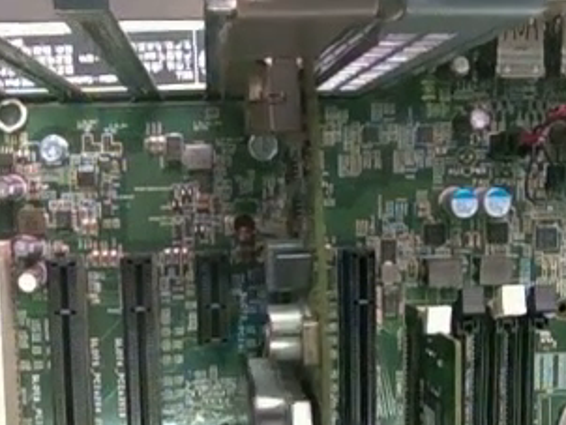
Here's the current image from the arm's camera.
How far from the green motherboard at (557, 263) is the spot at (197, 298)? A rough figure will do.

11 centimetres

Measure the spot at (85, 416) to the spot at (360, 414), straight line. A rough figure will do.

8 centimetres

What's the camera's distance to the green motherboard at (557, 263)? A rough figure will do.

22 centimetres

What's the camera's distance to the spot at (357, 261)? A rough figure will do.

21 centimetres

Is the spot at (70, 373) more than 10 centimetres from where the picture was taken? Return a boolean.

True

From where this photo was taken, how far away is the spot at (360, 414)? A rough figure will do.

21 centimetres

